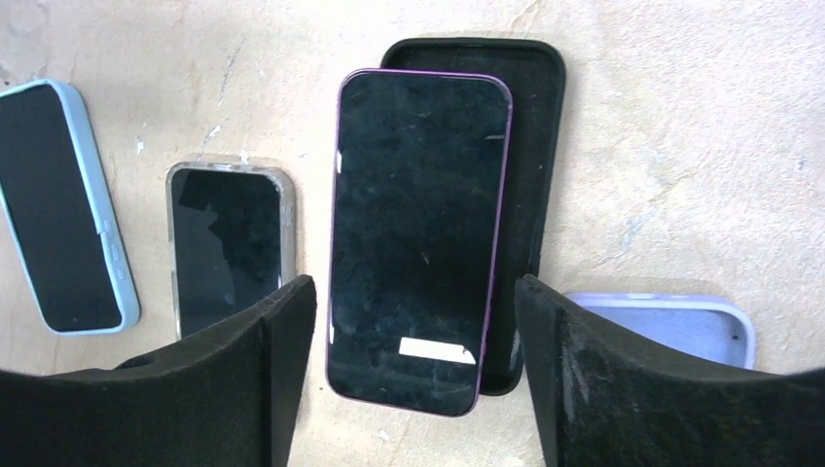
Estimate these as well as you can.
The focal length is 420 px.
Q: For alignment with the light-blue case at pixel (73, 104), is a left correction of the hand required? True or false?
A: true
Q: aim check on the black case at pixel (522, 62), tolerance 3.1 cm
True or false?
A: false
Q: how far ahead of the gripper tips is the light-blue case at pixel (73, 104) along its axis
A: around 12.5 cm
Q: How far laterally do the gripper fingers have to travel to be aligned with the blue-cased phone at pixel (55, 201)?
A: left: 21.6 cm
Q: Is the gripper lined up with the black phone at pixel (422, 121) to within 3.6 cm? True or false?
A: true
